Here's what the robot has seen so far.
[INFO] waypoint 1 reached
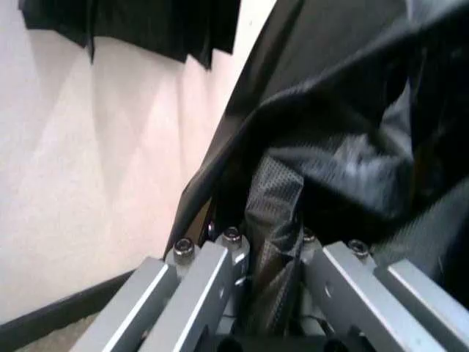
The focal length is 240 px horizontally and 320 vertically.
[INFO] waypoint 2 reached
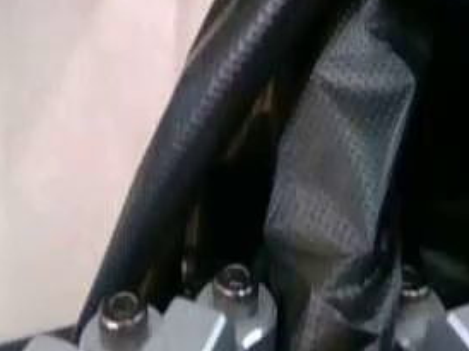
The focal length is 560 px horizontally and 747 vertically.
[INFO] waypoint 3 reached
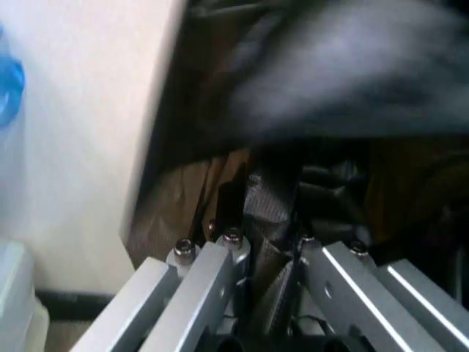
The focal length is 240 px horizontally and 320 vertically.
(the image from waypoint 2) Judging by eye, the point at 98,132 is 44.5 centimetres from the camera.
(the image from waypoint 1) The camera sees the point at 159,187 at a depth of 46.7 centimetres.
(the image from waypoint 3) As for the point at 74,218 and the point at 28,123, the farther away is the point at 74,218.
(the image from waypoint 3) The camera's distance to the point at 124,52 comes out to 29.5 centimetres.
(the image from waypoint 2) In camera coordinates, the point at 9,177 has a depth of 42.0 centimetres.
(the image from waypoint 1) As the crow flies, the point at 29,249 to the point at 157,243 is 21.4 centimetres.
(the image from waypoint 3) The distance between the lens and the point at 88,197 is 36.2 centimetres.
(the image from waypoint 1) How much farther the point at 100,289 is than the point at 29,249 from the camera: 10.1 centimetres.
